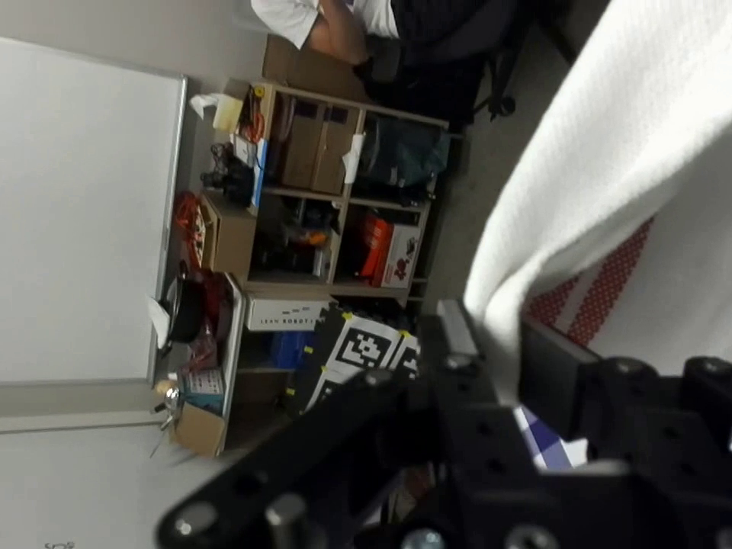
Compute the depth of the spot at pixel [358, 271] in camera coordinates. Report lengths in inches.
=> about 97.4 in
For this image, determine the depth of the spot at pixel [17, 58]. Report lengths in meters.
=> about 2.088 m
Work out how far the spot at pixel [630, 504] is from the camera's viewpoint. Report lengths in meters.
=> about 0.088 m
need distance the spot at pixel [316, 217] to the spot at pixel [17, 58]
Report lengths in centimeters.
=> about 123.6 cm
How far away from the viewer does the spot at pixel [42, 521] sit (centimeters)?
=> about 199.0 cm
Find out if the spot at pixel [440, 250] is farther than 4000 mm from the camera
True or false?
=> false
